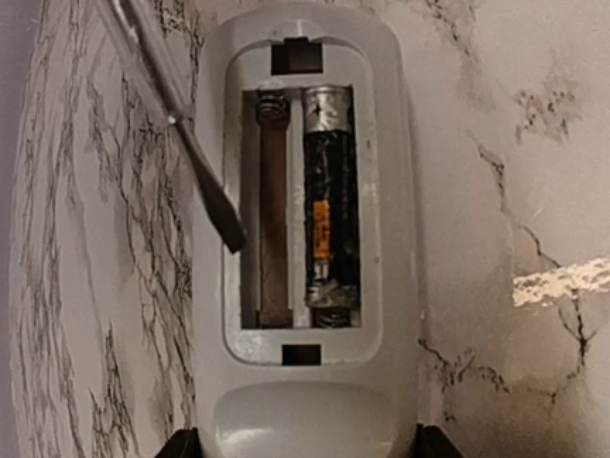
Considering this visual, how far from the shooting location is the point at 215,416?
83 mm

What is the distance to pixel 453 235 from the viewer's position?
11.1 cm

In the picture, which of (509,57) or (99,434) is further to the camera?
(99,434)

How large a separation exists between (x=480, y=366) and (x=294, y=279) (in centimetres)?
5.0

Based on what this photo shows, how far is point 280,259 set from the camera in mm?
88

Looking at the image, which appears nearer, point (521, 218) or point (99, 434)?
point (521, 218)

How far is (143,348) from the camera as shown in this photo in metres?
0.217

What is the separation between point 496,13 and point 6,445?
1.984 ft

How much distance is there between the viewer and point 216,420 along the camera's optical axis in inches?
3.26

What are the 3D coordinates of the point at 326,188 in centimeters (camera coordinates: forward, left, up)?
(8.7, -0.4, 0.7)

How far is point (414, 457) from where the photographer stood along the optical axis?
86mm

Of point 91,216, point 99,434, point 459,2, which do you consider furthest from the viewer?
point 91,216

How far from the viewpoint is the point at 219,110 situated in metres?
0.091

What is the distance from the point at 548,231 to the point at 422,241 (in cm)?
3.3

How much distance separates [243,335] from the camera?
8.4cm

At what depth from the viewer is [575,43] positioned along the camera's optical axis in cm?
9.1

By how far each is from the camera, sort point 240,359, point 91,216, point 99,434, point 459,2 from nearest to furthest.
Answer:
point 240,359, point 459,2, point 99,434, point 91,216

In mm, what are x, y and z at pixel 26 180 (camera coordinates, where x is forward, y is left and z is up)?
(451, 300, 49)

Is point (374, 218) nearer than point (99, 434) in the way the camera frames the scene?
Yes

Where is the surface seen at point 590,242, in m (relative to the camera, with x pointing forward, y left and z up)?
(0.087, -0.059, -0.003)

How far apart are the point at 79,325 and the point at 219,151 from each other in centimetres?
24.8

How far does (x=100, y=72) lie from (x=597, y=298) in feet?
1.078

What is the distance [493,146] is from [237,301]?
6.8 centimetres
